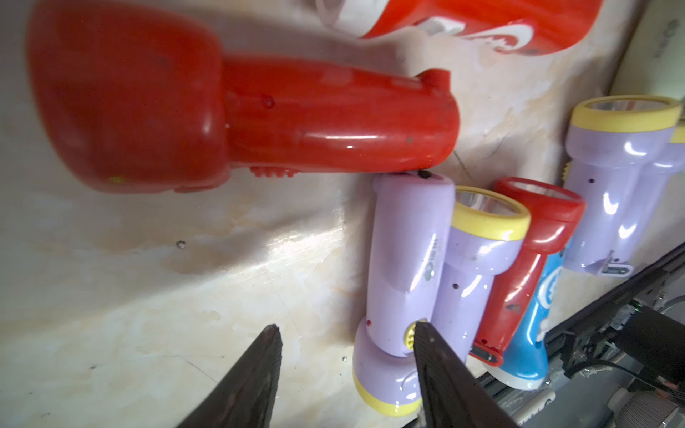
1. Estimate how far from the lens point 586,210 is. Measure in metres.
Close to 0.164 m.
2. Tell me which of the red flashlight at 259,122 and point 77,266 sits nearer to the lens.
The red flashlight at 259,122 sits closer.
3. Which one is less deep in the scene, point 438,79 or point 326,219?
Point 438,79 sits closer.
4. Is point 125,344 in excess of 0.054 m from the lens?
Yep
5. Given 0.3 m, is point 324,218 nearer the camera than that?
Yep
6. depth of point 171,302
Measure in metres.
It's roughly 0.110 m from the lens.
